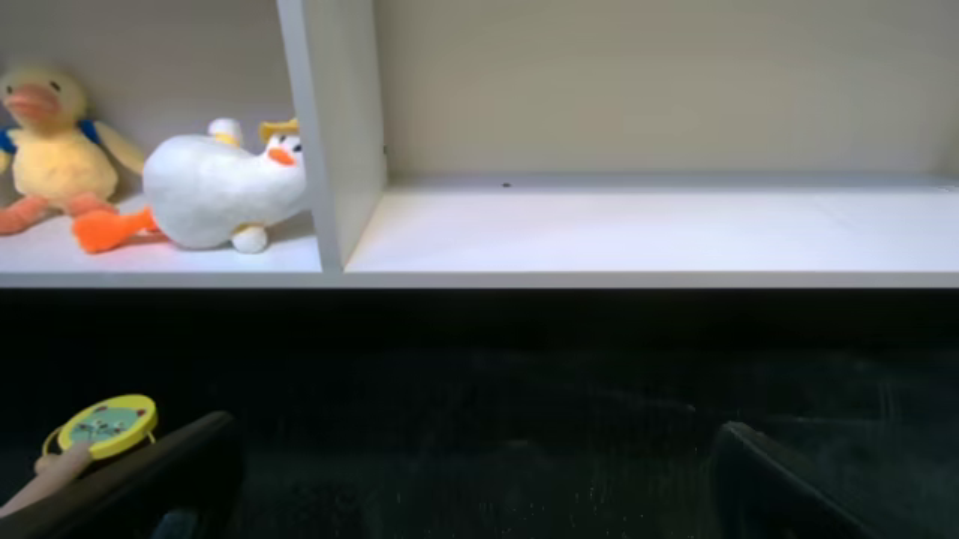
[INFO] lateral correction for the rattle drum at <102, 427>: left
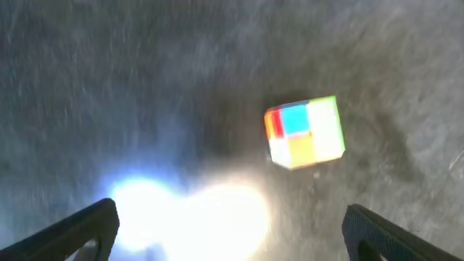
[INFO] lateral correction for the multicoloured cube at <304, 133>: right
